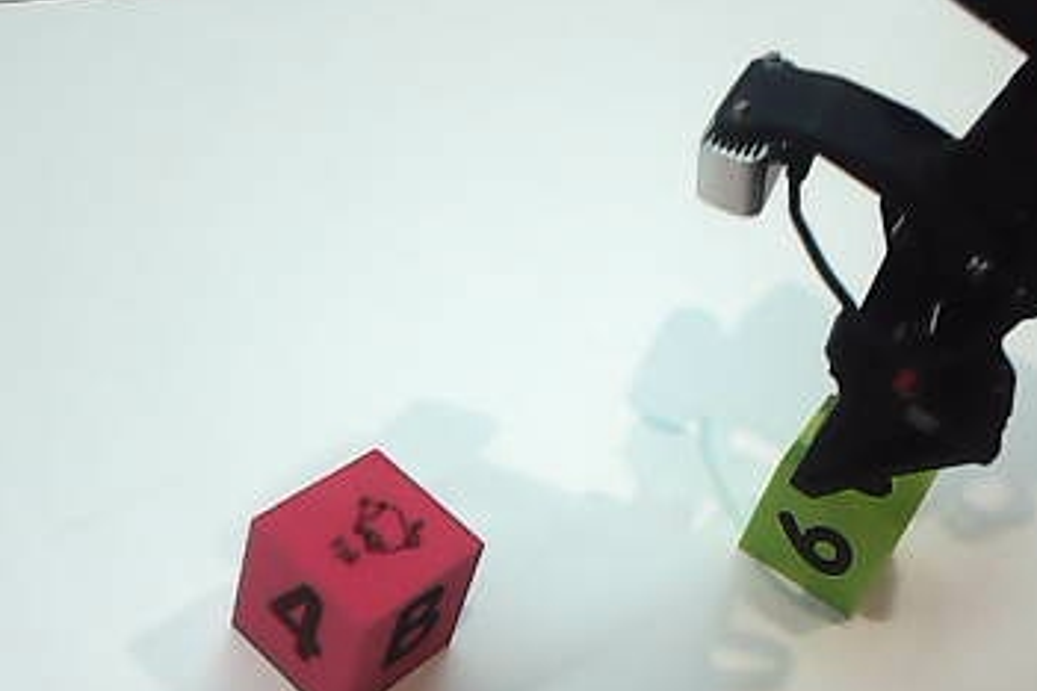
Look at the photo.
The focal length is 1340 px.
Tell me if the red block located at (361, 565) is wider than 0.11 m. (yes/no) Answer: No.
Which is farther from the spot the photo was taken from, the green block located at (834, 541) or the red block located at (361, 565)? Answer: green block
